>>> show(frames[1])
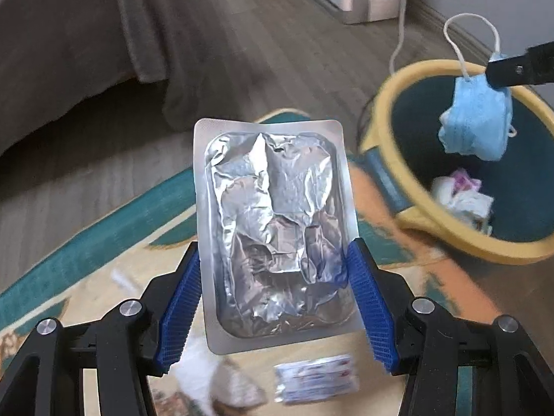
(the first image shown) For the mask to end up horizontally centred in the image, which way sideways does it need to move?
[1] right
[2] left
2
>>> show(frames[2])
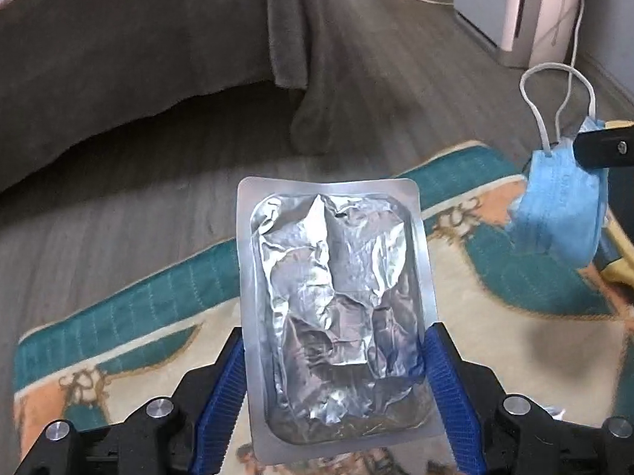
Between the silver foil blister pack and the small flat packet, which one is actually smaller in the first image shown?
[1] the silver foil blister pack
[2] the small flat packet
2
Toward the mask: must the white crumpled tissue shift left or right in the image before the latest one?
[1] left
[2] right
2
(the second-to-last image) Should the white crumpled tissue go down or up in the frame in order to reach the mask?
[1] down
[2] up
2
